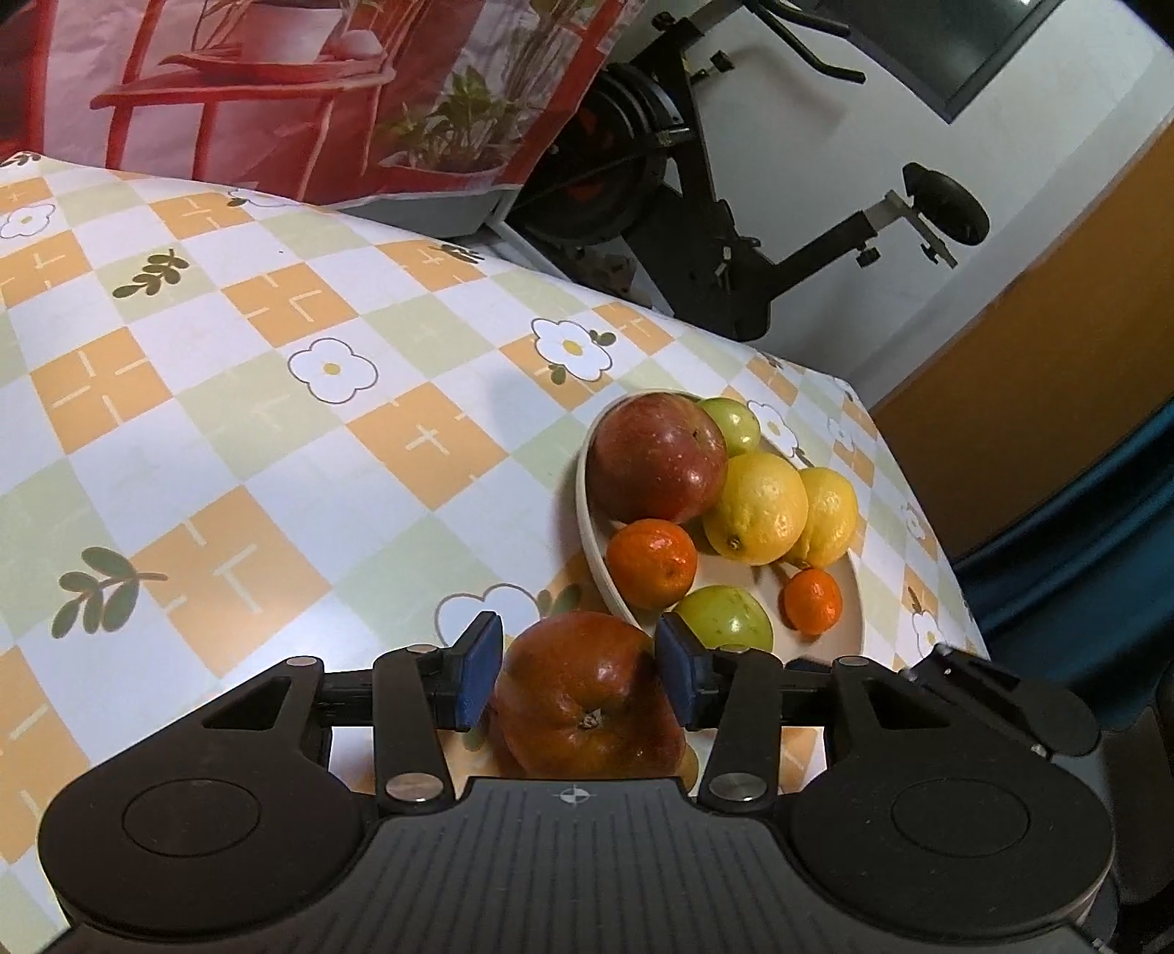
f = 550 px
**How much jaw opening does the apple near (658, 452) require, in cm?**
~6.5 centimetres

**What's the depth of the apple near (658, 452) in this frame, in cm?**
~22.5 centimetres

